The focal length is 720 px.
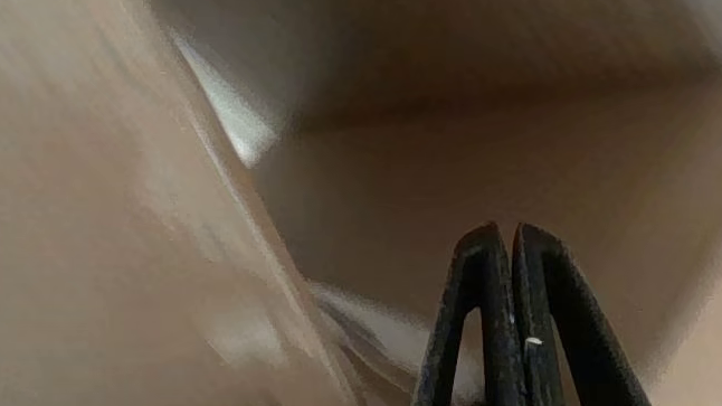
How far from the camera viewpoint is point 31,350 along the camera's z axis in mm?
83

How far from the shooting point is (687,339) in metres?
0.110

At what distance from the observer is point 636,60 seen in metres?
0.180

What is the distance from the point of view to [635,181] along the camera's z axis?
14.5 cm

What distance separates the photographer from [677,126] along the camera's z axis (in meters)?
0.155

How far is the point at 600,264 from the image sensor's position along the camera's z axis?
5.16 inches

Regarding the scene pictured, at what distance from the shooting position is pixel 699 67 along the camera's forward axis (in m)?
0.170

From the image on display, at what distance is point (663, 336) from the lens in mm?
108
